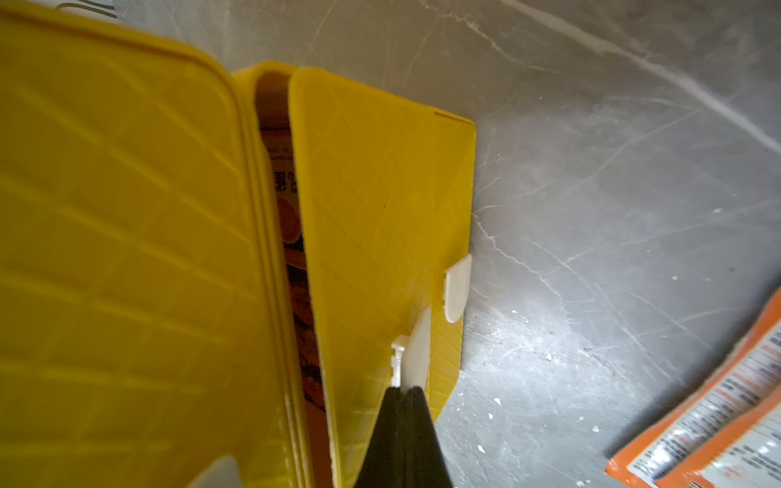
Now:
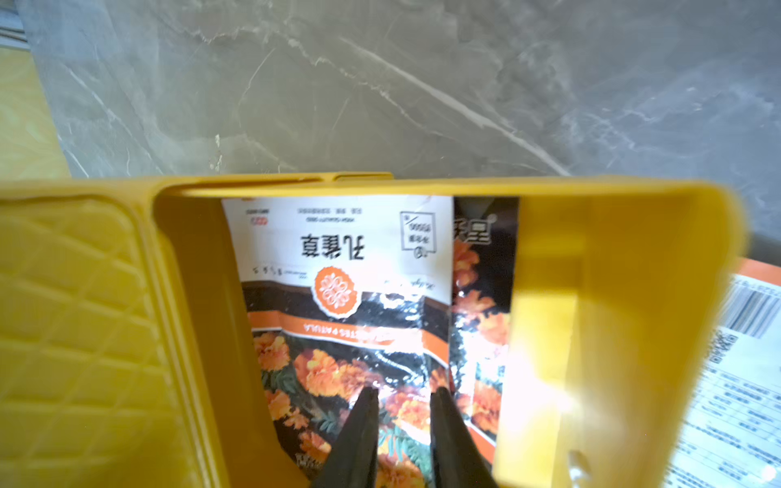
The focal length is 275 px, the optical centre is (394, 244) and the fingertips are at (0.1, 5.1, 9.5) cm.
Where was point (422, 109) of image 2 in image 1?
[519, 39]
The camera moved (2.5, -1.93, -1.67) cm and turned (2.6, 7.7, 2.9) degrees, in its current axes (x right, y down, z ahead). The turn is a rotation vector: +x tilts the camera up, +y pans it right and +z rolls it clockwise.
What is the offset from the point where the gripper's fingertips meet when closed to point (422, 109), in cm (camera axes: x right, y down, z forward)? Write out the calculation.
Same point in image 1: (519, 39)
Lens distortion: small
Without the rotation = (519, 39) rotated by (-2.6, -7.7, -2.9) degrees = (464, 62)
Shift in y = 62 - 109 = -47 px
Pixels from centre = 62 - 244 = -182 px
Depth = (focal length * move down - pixels from centre * move ahead) / shift = (275 * (-1.93) - (-182) * (-1.67)) / (-47) = (-530.75 - 303.94) / (-47) = -834.69 / (-47) = 17.8 cm
Right of the camera ≈ 1.8 cm
Down from the camera ≈ -8.2 cm
From the fingertips = (right, down, depth) - fingertips = (1.8, -8.2, 17.8) - (0.1, 5.1, 9.5) = (1.7, -13.3, 8.3) cm
Between the fingers? no
